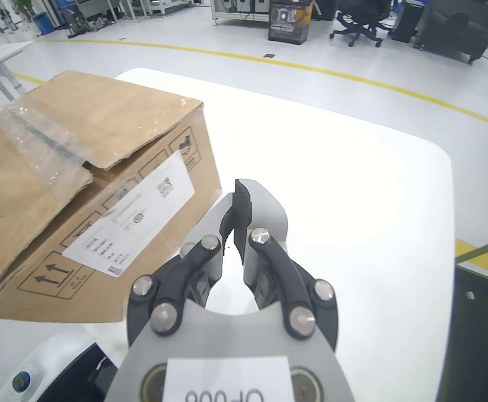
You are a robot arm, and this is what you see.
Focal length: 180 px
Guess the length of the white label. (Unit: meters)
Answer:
Roughly 0.130 m
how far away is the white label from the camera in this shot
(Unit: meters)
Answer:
Roughly 0.177 m
